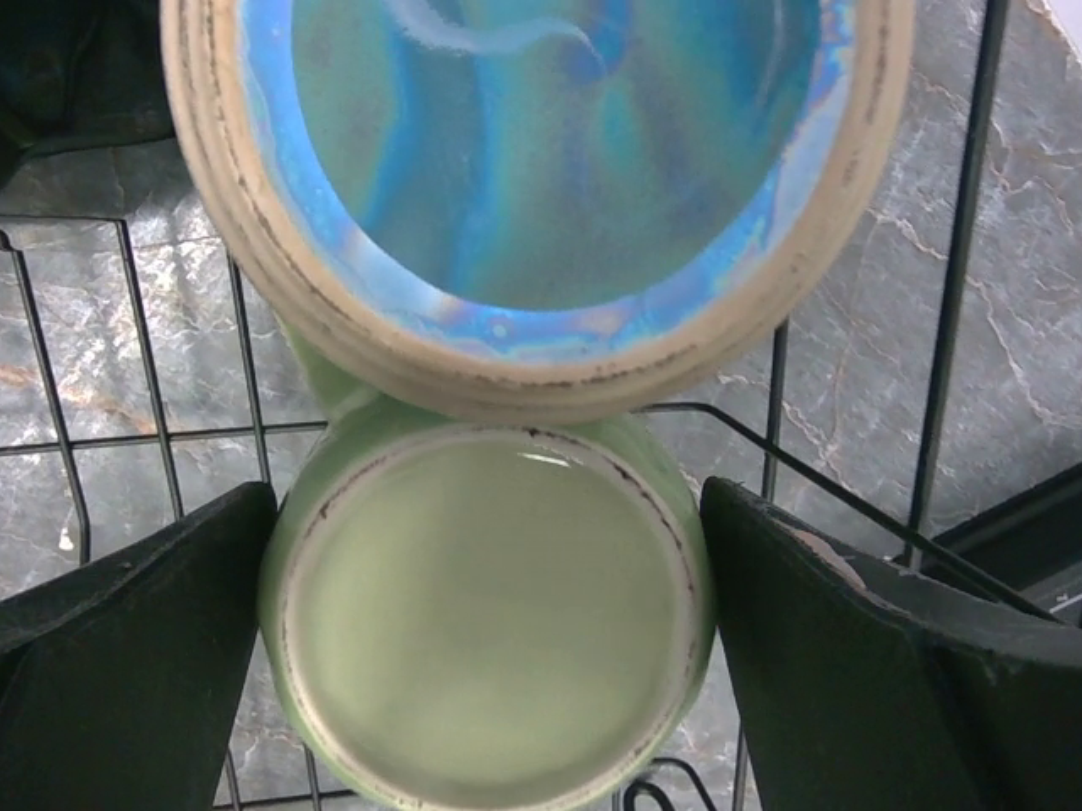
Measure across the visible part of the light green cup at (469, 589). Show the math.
Real span ≈ 7.6 cm
Endpoints: (266, 563), (712, 622)
Apparent span = sqrt((712 - 266)^2 + (622 - 563)^2) = 450 px
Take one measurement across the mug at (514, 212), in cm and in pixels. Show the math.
Real span ≈ 7.5 cm
Endpoints: (208, 212), (861, 212)
Apparent span = 861 - 208 = 653 px
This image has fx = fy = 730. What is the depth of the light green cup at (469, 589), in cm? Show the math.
Distance = focal length * real span / apparent span = 730 * 7.6 / 450 = 12.3 cm
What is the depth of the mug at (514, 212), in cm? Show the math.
Distance = focal length * real span / apparent span = 730 * 7.5 / 653 = 8.4 cm
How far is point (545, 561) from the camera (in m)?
0.119
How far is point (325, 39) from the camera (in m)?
0.074
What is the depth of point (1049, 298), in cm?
24.7
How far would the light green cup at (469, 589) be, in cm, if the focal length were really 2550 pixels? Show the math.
Distance = focal length * real span / apparent span = 2550 * 7.6 / 450 = 43.1 cm
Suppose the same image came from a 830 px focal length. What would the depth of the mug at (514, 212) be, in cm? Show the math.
Distance = focal length * real span / apparent span = 830 * 7.5 / 653 = 9.5 cm
